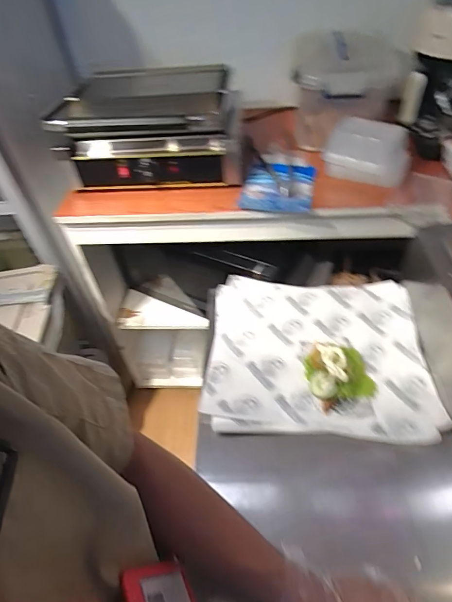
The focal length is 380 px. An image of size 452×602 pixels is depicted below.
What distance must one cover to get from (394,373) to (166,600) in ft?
1.555

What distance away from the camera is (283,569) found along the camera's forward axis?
0.348m

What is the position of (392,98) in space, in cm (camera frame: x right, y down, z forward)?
(47.8, -58.1, 109.7)

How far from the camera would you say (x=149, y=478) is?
354mm

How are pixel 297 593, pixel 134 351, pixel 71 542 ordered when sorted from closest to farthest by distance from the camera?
pixel 71 542
pixel 297 593
pixel 134 351

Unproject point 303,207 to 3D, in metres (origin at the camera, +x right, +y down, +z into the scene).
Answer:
(0.175, -0.212, 0.866)

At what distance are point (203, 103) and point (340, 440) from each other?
78.7cm

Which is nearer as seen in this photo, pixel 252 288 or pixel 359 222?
pixel 252 288

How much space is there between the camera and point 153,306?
1291mm

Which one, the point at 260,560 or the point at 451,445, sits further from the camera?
the point at 451,445

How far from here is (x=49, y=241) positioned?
990mm

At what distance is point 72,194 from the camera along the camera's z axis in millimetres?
959

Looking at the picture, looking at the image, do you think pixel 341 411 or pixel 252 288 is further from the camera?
pixel 252 288

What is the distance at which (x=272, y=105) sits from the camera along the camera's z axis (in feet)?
4.036

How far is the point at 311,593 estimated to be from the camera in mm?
343

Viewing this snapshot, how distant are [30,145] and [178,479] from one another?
843 millimetres

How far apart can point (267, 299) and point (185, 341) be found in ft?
2.365

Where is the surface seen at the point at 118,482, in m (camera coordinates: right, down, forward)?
(-0.080, 0.135, 0.285)

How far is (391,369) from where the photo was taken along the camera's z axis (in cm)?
63.9

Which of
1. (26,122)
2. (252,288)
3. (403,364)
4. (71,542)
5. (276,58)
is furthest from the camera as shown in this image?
(276,58)

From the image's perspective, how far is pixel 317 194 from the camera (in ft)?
2.968

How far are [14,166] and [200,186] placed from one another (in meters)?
0.436

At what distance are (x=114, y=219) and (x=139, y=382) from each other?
2.608 feet
